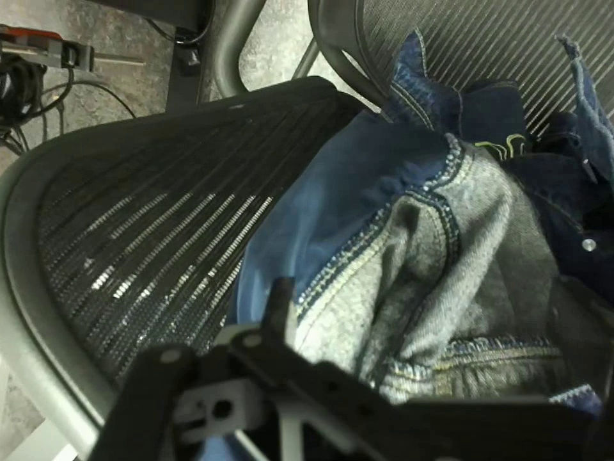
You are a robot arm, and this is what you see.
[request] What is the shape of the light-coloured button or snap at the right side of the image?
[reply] Round
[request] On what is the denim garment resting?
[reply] On a mesh chair
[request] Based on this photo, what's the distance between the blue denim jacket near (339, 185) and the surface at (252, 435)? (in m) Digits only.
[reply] 0.130
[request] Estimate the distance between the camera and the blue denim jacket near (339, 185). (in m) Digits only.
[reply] 0.220
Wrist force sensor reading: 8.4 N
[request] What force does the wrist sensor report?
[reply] 8.4 N
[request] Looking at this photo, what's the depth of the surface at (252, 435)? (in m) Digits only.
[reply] 0.114
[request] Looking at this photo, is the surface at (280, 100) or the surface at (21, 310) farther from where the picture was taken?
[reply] surface at (280, 100)
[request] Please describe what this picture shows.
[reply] A blue denim garment lies partly inside out on a dark mesh chair, with part of a black gripper visible in the foreground.
